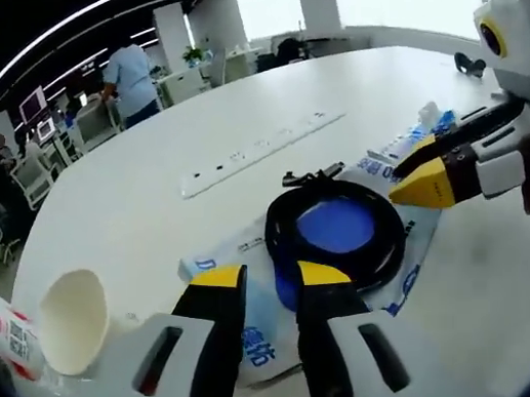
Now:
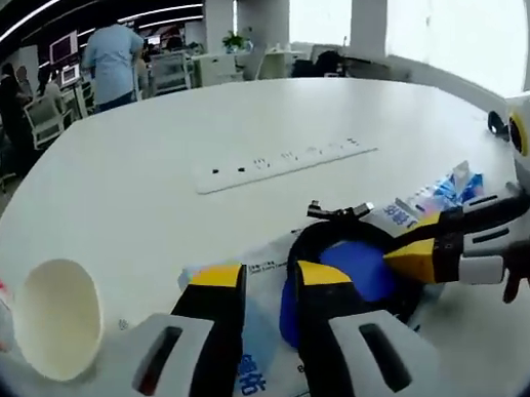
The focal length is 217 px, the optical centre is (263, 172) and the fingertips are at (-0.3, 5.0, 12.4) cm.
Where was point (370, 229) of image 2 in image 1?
[345, 184]
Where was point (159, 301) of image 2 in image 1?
[163, 294]
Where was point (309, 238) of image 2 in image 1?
[286, 205]
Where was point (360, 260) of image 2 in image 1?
[339, 218]
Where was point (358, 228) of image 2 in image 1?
[332, 185]
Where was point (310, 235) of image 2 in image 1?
[286, 202]
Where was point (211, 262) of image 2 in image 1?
[204, 249]
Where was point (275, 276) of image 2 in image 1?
[263, 249]
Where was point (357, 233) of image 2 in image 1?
[333, 190]
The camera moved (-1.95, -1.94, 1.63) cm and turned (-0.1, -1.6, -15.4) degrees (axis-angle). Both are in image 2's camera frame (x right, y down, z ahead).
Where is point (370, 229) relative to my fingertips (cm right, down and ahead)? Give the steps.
Same point in image 1: (345, 184)
Lens distortion: too large to triangulate
Depth ~ 17.4 cm
Right of the camera ~ 9.6 cm
Down from the camera ~ 5.1 cm
Offset = (right, down, depth) - fingertips = (9.6, 5.1, 17.4) - (-0.3, 5.0, 12.4) = (9.9, 0.1, 5.0) cm
Is that point where the fingertips would close? no
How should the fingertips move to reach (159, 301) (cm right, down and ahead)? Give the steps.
Same point in image 1: (163, 294)
Lens distortion: too large to triangulate
Depth ~ 13.3 cm
Right of the camera ~ -8.1 cm
Down from the camera ~ 9.9 cm
Offset = (right, down, depth) - fingertips = (-8.1, 9.9, 13.3) - (-0.3, 5.0, 12.4) = (-7.8, 4.9, 0.9) cm
Is that point where the fingertips would close? no
